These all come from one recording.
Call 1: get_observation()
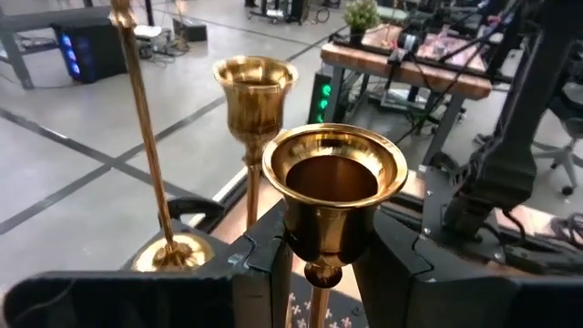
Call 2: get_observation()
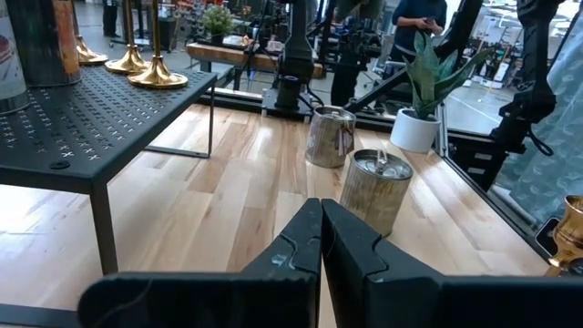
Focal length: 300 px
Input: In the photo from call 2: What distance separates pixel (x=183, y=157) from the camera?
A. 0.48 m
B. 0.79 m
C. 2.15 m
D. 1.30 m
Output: A
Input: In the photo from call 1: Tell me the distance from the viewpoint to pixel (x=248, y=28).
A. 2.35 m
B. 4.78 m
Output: B
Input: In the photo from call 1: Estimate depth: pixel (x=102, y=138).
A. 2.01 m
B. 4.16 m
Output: A
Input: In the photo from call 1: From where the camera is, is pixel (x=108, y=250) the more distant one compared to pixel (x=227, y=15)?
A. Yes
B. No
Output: B
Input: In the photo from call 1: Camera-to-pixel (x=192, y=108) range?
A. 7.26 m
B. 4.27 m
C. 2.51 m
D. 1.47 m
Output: C
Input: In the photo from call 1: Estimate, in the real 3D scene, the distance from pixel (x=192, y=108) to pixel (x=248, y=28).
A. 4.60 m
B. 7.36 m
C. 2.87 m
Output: C
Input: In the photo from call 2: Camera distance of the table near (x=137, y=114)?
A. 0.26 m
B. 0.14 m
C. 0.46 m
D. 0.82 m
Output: A
